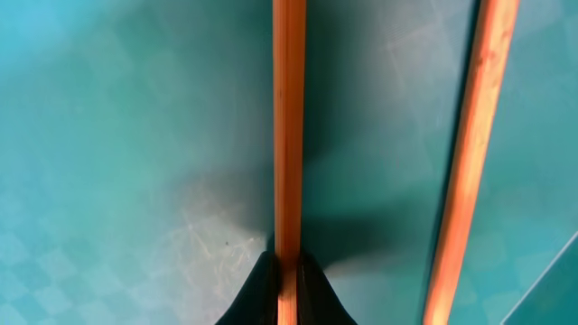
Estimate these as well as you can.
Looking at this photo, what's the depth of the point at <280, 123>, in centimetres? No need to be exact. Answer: Approximately 7 centimetres.
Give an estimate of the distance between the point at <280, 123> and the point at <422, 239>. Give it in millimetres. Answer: roughly 54 millimetres
